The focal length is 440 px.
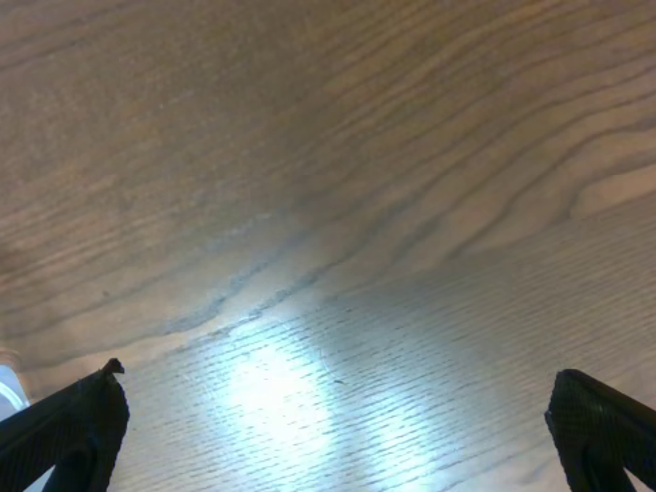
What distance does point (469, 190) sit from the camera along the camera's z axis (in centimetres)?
26.1

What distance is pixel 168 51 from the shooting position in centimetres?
24.5

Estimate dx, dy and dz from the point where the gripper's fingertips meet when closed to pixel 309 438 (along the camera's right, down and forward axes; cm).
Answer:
(-1.4, 9.8, 21.1)

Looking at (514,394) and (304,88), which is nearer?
(304,88)

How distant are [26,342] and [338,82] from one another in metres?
0.260

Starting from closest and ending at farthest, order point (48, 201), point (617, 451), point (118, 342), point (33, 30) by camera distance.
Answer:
point (617, 451) < point (33, 30) < point (48, 201) < point (118, 342)

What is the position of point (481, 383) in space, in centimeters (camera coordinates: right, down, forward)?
(10.2, 9.1, 29.3)

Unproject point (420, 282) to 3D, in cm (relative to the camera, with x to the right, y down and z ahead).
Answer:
(5.7, 2.2, 27.6)

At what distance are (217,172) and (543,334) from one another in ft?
0.747

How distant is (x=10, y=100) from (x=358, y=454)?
311mm

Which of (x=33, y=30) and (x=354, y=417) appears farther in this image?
(x=354, y=417)

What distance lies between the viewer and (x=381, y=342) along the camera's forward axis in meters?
0.287

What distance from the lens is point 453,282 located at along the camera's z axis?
0.276m

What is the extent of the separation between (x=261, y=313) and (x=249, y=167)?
0.092 m

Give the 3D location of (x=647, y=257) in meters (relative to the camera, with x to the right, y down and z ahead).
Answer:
(0.197, 0.007, 0.269)

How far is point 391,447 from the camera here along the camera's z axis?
307mm

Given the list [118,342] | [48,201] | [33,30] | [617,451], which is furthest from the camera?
[118,342]

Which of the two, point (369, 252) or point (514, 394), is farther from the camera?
point (514, 394)

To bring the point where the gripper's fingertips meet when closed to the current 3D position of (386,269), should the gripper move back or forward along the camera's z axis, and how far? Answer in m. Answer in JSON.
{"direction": "forward", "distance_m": 0.179}

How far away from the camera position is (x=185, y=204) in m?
0.266

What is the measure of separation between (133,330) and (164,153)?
116 millimetres

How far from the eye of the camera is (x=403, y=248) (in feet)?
0.887

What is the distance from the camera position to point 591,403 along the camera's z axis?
0.257 feet

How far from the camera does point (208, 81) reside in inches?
9.79

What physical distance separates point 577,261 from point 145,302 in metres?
0.272

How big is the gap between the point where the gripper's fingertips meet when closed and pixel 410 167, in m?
0.188

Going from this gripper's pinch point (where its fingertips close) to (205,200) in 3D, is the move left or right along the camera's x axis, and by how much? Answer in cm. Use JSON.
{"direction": "left", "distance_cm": 7.4}
